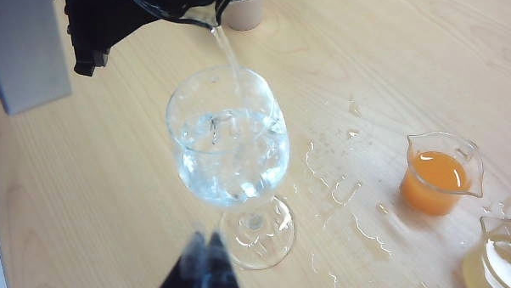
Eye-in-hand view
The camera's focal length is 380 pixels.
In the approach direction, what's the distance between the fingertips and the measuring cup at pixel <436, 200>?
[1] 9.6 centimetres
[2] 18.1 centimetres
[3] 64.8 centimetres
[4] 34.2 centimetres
2
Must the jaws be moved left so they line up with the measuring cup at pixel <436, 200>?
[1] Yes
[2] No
2
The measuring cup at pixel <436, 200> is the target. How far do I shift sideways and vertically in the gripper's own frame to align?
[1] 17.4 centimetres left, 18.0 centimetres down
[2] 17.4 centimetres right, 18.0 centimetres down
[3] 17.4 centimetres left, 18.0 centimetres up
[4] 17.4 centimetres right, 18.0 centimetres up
2
